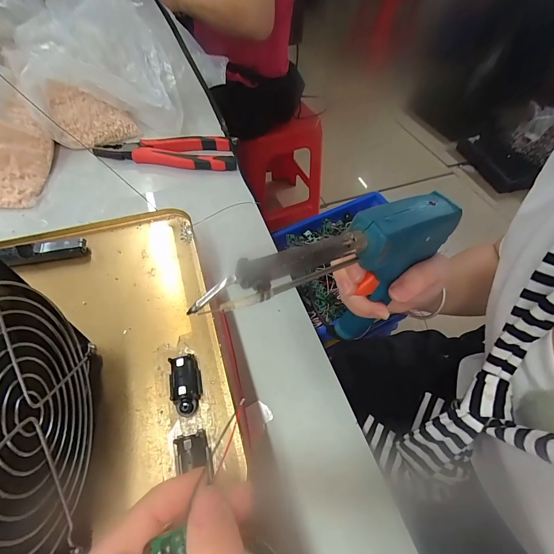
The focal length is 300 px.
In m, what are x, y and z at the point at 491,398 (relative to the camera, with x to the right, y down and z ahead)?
(0.168, 0.095, 0.237)

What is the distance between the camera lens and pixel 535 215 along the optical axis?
0.817 ft

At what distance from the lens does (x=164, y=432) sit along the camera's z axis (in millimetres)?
181

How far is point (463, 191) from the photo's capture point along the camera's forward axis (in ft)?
5.731

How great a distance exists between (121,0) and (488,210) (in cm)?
187.9

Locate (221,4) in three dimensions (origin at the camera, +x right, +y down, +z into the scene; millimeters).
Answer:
(-124, -611, 677)

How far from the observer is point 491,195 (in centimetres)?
169.2

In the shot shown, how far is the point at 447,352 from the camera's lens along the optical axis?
16.55 inches

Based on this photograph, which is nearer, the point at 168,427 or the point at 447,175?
the point at 168,427

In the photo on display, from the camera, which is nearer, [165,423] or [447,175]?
[165,423]

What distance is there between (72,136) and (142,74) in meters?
0.133

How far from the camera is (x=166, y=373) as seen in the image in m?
0.200

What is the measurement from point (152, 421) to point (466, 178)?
206.4 centimetres

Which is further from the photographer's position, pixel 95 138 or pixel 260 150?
pixel 260 150

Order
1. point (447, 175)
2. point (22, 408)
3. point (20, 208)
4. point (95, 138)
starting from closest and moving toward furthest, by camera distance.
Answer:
point (22, 408), point (20, 208), point (95, 138), point (447, 175)

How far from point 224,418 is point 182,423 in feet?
0.083

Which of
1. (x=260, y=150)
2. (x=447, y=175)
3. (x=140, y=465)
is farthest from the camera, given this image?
(x=447, y=175)

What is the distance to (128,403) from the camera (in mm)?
190

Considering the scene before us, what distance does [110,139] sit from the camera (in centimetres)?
44.1

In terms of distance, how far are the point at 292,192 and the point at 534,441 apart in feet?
4.984

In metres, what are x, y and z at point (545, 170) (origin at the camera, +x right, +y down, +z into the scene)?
(0.214, -0.084, 0.240)

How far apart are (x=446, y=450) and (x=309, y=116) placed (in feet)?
3.543

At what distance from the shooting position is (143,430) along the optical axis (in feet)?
0.595
